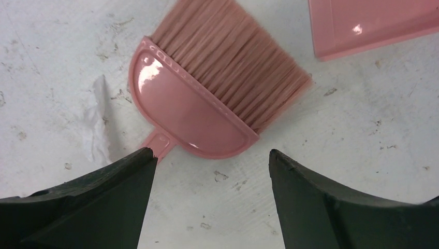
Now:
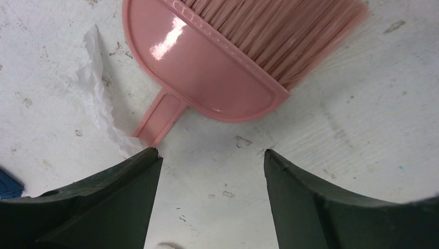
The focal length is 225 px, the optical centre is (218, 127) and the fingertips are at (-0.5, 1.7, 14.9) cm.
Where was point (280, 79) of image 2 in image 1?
[252, 125]
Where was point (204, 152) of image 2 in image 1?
[186, 185]
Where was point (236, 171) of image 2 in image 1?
[214, 204]
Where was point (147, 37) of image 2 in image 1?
[145, 85]
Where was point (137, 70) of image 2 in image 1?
[134, 113]
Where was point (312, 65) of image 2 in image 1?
[276, 115]
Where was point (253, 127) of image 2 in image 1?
[229, 163]
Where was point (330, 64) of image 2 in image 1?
[289, 115]
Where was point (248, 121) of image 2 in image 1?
[226, 158]
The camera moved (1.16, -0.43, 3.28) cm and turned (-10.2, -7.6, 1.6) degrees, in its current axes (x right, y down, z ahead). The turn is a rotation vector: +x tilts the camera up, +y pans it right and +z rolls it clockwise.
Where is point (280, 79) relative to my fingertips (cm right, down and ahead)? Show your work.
Match in image 1: (252, 125)
Lens distortion: small
Without the rotation = (252, 125) rotated by (10.2, 7.6, -1.6) degrees = (284, 82)
Disparity in x = 284 - 280 = 4 px, too small to triangulate
Depth by eye ≈ 15.0 cm
Right of the camera = (x - centre x) · depth / focal length = (280 - 218) · 15.0 / 225 = 4.1 cm
Down from the camera = (y - centre y) · depth / focal length = (79 - 127) · 15.0 / 225 = -3.2 cm
Offset = (right, down, depth) - fingertips = (4.1, -3.2, 15.0) - (-0.5, 1.7, 14.9) = (4.6, -4.9, 0.1) cm
Between the fingers? no
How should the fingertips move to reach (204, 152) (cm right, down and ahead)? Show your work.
Match in image 1: (186, 185)
Lens distortion: small
Without the rotation = (186, 185) rotated by (10.2, 7.6, -1.6) degrees = (218, 144)
Disparity in x = 218 - 204 = 14 px
Pixels from centre = 218 - 218 = 0 px
Depth = (focal length · move right - pixels from centre · move ahead) / disparity = (225 · 1.16 - 0 · 3.28) / 14 = (261 - 0) / 14 = 261 / 14 = 18.6 cm
Right of the camera = (x - centre x) · depth / focal length = (204 - 218) · 18.6 / 225 = -1.2 cm
Down from the camera = (y - centre y) · depth / focal length = (152 - 127) · 18.6 / 225 = 2.1 cm
Offset = (right, down, depth) - fingertips = (-1.2, 2.1, 18.6) - (-0.5, 1.7, 14.9) = (-0.7, 0.4, 3.7) cm
Between the fingers? no
